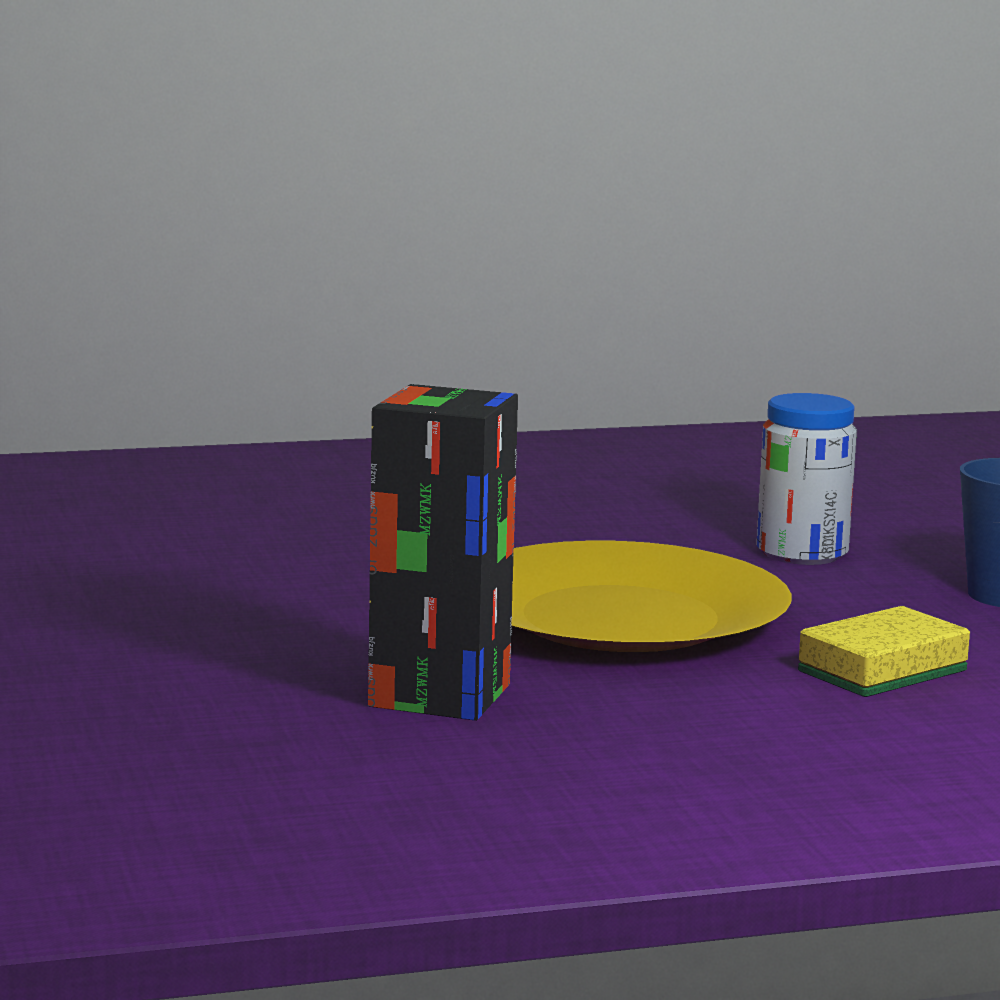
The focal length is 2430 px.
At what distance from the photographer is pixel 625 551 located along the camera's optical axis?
1.815 metres

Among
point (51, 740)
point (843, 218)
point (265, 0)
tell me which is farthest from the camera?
point (843, 218)

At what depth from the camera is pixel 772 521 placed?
6.094ft

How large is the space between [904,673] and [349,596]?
409mm

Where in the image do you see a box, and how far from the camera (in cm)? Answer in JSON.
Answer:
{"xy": [441, 550], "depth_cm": 149.1}

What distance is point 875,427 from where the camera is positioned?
7.563 ft

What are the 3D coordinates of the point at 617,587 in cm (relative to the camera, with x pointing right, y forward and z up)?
(8.6, 177.7, -6.4)

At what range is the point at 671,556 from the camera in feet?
5.926

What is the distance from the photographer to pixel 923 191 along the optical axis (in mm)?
2303

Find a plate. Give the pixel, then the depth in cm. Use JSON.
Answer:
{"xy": [639, 595], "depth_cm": 176.0}

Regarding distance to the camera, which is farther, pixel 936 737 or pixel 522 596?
pixel 522 596

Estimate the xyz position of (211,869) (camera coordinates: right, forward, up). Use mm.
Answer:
(-153, 1287, -195)

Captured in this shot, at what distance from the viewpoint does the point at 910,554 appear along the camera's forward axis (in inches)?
74.58

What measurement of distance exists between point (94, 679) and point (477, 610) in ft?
0.863

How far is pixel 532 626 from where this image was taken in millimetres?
1678

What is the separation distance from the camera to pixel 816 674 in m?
1.605

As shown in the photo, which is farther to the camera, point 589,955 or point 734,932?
point 589,955

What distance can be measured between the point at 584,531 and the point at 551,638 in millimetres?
292

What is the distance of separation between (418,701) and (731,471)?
67.7cm
